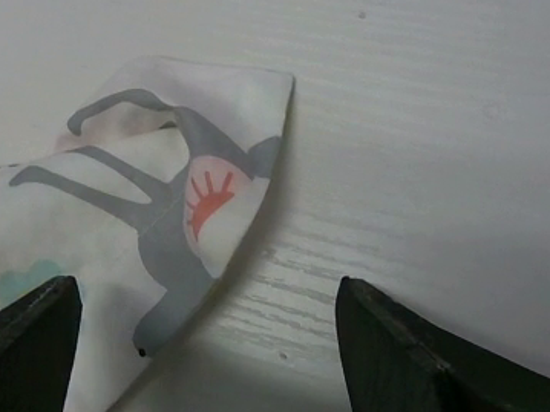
Need depth of the spot at pixel [112, 98] from the camera. Answer in centimetres. Digits only.
17.8
Looking at this photo, what's the depth of the spot at pixel [86, 247]? Answer in centimetres. Digits only.
17.0
Please tell me the depth of the spot at pixel [483, 279] as seen from the camera. Answer in centimetres. Digits only.
14.9
What's the camera's distance to the spot at pixel [480, 80]? Answer in centimetres. Digits only.
15.8
How far does the spot at pixel [527, 346] lie from the point of view of this shot? Answer in centimetres. Digits only.
14.4
What's the depth to the spot at pixel [176, 319]? Answer in centimetres. Digits only.
16.1
How far off is the spot at pixel [247, 130] from whoever took this picture? Answer in centimetres. Digits only.
16.8
